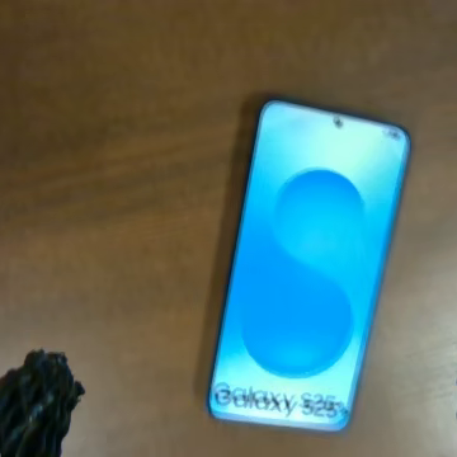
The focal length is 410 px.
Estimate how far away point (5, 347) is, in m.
0.199
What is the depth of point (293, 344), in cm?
20.5
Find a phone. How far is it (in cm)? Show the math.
Location: (329, 156)
Opposite edges: (280, 424), (338, 114)
Span in the image = √((338 - 280)² + (424 - 114)²) = 315 px
True span ≈ 15.7 cm
Distance = focal length · true span / span in the image = 410 · 15.7 / 315 = 20.4 cm
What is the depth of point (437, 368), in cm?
23.1
